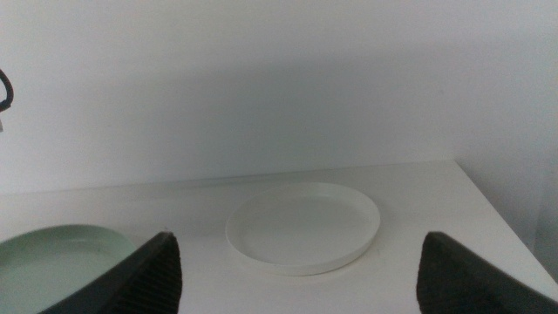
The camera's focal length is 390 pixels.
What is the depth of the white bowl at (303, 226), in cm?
45.7
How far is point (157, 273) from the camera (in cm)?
9.9
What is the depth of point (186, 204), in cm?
59.1
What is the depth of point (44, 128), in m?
0.66
